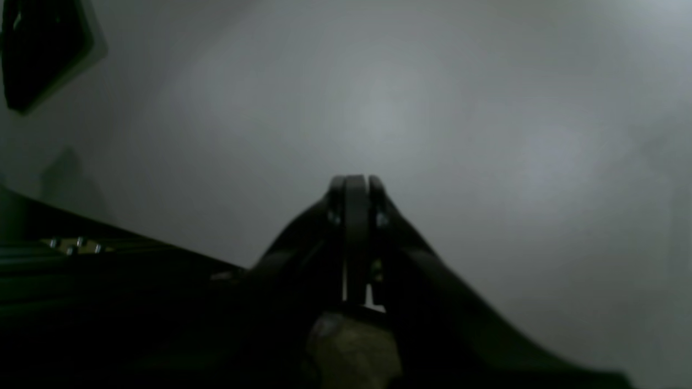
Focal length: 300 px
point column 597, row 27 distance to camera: 19 cm
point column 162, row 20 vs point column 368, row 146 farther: point column 162, row 20
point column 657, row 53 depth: 17 cm
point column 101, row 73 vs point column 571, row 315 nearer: point column 571, row 315
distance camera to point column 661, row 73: 17 cm
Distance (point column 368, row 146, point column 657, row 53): 18 cm
